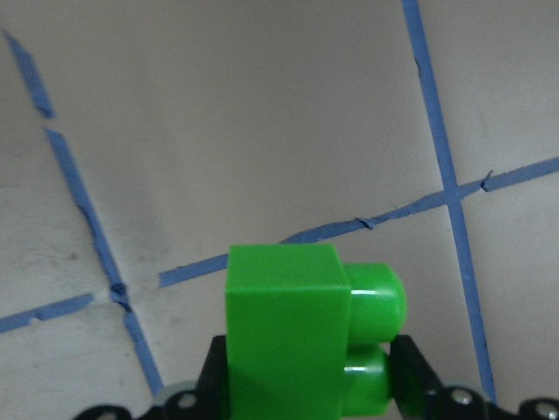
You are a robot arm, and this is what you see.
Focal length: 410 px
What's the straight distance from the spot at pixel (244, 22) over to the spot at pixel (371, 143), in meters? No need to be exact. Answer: Approximately 0.11 meters.
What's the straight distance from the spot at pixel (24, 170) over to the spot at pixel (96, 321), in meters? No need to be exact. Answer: Approximately 0.11 meters.
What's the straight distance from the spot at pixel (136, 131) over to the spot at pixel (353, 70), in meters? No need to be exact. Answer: Approximately 0.14 meters.
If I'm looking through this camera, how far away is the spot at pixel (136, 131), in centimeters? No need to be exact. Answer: Looks like 26 centimeters.
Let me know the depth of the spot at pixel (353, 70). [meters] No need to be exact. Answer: The spot at pixel (353, 70) sits about 0.26 meters away.
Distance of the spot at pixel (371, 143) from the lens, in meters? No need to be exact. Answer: The camera is 0.27 meters from the spot at pixel (371, 143).
